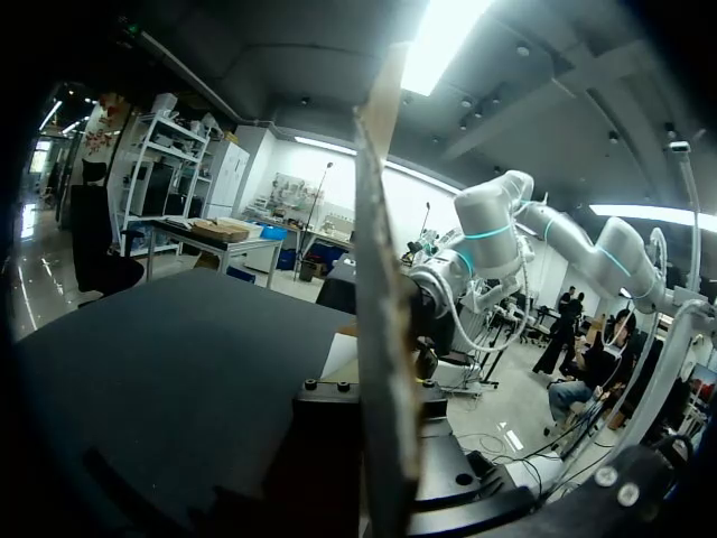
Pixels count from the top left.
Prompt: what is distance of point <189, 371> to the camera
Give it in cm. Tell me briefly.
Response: Somewhere near 25 cm.

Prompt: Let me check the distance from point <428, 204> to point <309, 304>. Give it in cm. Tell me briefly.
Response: About 392 cm apart.

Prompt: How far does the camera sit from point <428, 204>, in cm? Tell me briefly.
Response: About 412 cm from the camera.

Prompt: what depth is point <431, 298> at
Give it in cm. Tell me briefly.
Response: Depth: 39 cm.

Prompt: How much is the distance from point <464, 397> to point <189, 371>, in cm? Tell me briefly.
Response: Roughly 202 cm.

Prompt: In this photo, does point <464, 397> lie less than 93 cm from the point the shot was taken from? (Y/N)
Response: N

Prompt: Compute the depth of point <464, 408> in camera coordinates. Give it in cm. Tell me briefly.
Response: Roughly 154 cm.

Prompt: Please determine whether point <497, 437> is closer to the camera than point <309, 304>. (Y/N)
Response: N

